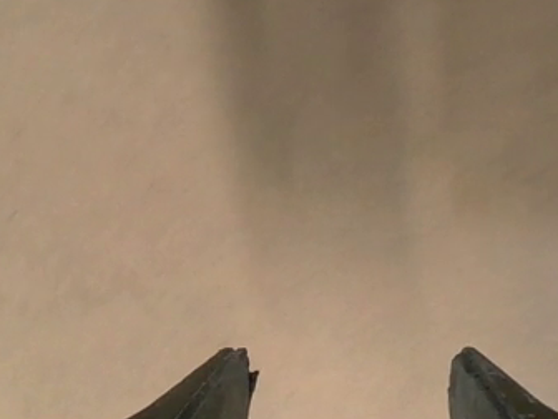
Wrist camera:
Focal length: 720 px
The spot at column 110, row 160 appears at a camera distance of 21.3cm.
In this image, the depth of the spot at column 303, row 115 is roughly 18.9cm.
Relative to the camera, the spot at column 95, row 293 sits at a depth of 23.6cm.
